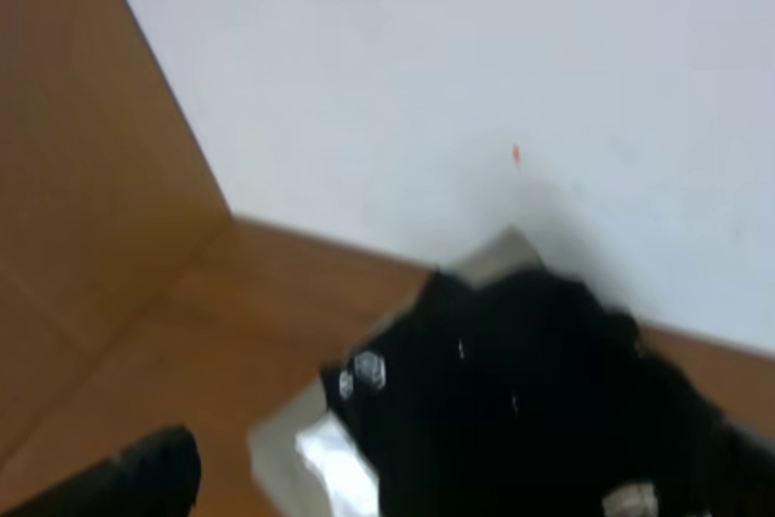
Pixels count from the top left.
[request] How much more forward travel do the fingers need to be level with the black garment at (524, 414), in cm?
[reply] Approximately 16.9 centimeters
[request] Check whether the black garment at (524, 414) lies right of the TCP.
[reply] Yes
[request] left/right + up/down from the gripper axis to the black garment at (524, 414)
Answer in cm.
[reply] 4.4 centimeters right / 14.6 centimeters down
